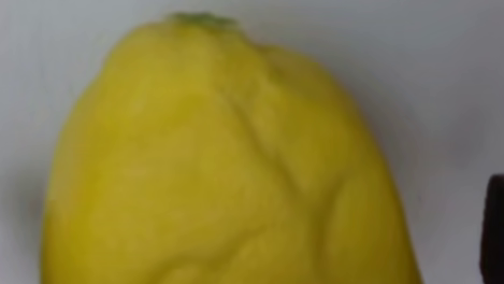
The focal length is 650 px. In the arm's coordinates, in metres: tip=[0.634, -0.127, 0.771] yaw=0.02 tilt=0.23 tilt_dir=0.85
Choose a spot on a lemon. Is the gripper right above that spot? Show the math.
Lemon: pixel (220, 174)
Spot straight below the gripper: (233, 211)
Error right in the picture ≈ -0.006 m
Error up in the picture ≈ 0.015 m
Picture right, in the arm's axes = (cos(yaw), sin(yaw)) = (cos(0.02), sin(0.02)) = (1.000, 0.020)
Picture up, in the arm's axes = (-sin(yaw), cos(yaw)) = (-0.020, 1.000)
Move = error right × picture right + error up × picture up = -0.006 × (1.000, 0.020) + 0.015 × (-0.020, 1.000) = (-0.006, 0.015) m
Goal = tip + move = (0.634, -0.127) + (-0.006, 0.015) = (0.628, -0.112) m
Length of the move = √((-0.006)² + 0.015²) = 0.016 m
Lined up (within 0.02 m)? 0.016 < 0.02, so yes
